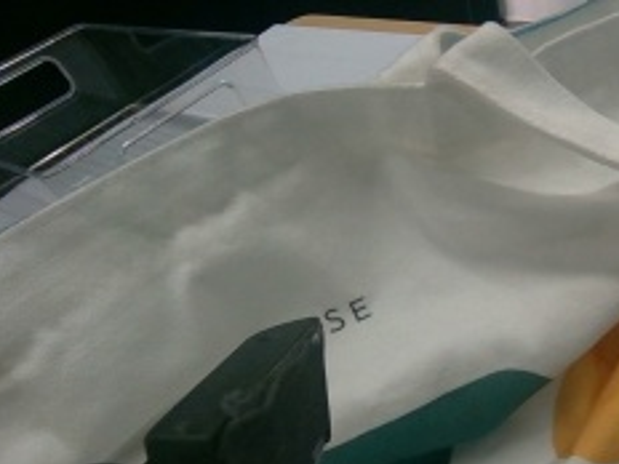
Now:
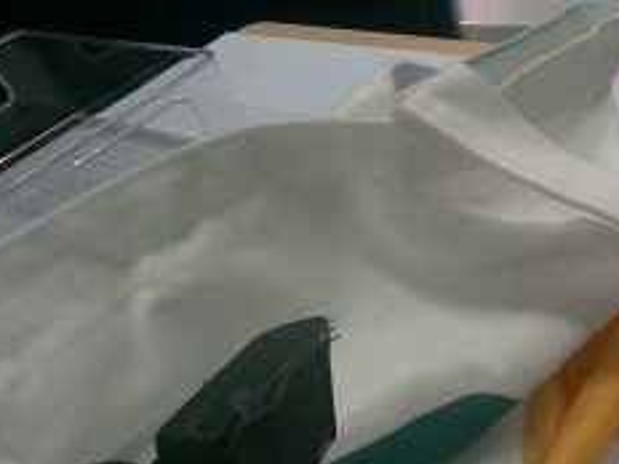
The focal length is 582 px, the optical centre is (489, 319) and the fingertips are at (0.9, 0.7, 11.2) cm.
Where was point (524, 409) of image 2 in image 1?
[556, 387]
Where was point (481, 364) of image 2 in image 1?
[512, 340]
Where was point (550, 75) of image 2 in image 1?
[588, 46]
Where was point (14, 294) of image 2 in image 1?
[58, 263]
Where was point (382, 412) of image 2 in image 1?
[410, 387]
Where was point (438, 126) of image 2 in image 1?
[471, 84]
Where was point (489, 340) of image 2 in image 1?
[521, 316]
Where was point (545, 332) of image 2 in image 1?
[579, 308]
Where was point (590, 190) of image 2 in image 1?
out of view
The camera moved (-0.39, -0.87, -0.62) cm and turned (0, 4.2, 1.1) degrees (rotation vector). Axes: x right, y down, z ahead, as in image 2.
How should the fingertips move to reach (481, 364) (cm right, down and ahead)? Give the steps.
In image 1: (512, 340)
Lens distortion: small
Corrected for the turn = (512, 340) rotated by (0, -4.2, -1.1) degrees = (470, 340)
Parallax in y = 340 − 364 = -24 px
Pixels from centre = 340 − 319 = 21 px
Depth = (focal length × move down − pixels from centre × move ahead) / parallax = (582 × (-0.87) − 21 × (-0.62)) / (-24) = (-506.34 − (-13.02)) / (-24) = -493.32 / (-24) = 20.6 cm
Right of the camera = (x − centre x) × depth / focal length = (481 − 489) × 20.6 / 582 = -0.3 cm
Down from the camera = (y − centre y) × depth / focal length = (364 − 319) × 20.6 / 582 = 1.6 cm
Offset = (right, down, depth) − fingertips = (-0.3, 1.6, 20.6) − (0.9, 0.7, 11.2) = (-1.2, 0.9, 9.4) cm
Is that point where the fingertips would close? no
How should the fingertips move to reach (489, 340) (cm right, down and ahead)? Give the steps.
In image 1: (521, 316)
Lens distortion: small
Corrected for the turn = (521, 316) rotated by (0, -4.2, -1.1) degrees = (478, 316)
Parallax in y = 316 − 340 = -24 px
Pixels from centre = 316 − 319 = -3 px
Depth = (focal length × move down − pixels from centre × move ahead) / parallax = (582 × (-0.87) − (-3) × (-0.62)) / (-24) = (-506.34 − 1.86) / (-24) = -508.2 / (-24) = 21.2 cm
Right of the camera = (x − centre x) × depth / focal length = (489 − 489) × 21.2 / 582 = 0.0 cm
Down from the camera = (y − centre y) × depth / focal length = (340 − 319) × 21.2 / 582 = 0.8 cm
Offset = (right, down, depth) − fingertips = (0.0, 0.8, 21.2) − (0.9, 0.7, 11.2) = (-0.9, 0.1, 10.0) cm
Is that point where the fingertips would close? no
